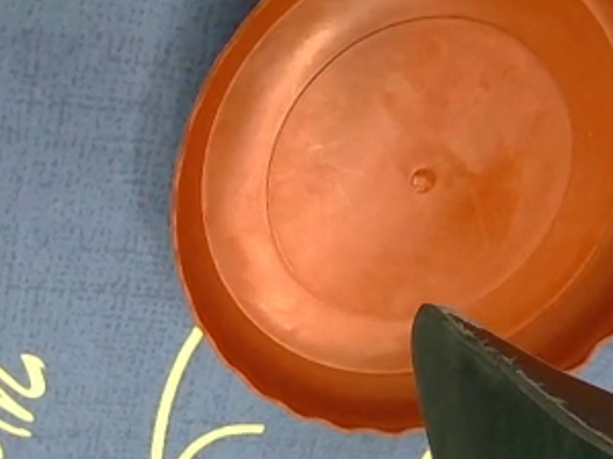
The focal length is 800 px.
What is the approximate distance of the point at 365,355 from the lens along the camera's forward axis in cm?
29.4

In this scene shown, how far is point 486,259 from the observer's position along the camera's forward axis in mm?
293

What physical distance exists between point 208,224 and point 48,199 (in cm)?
5.1

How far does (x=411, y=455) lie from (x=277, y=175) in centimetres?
13.5

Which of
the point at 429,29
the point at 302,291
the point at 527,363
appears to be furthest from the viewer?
the point at 302,291

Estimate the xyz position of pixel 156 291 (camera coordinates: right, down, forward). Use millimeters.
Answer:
(-51, 21, 267)

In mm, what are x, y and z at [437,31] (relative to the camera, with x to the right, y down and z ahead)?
(39, -61, 255)

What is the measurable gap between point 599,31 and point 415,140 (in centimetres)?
6.5

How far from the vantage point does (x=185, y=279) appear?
0.794 feet

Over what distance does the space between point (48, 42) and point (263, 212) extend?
0.283 feet

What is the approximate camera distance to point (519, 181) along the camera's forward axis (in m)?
0.284

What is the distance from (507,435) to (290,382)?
6.77 inches

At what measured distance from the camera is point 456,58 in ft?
0.855

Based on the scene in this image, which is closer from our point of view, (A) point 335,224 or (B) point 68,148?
(B) point 68,148

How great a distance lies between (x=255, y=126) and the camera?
24.8 cm

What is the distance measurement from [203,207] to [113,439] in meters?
0.100

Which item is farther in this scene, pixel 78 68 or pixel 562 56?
pixel 562 56

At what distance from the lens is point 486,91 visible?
0.268 meters

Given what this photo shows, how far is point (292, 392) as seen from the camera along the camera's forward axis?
0.904ft

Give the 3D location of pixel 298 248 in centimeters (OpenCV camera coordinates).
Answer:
(-0.4, 0.7, 27.1)

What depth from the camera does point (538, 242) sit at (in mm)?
295

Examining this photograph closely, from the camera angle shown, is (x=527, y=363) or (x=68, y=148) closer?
(x=527, y=363)

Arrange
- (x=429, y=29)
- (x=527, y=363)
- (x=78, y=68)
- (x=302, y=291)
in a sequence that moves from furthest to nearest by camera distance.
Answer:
1. (x=302, y=291)
2. (x=429, y=29)
3. (x=78, y=68)
4. (x=527, y=363)
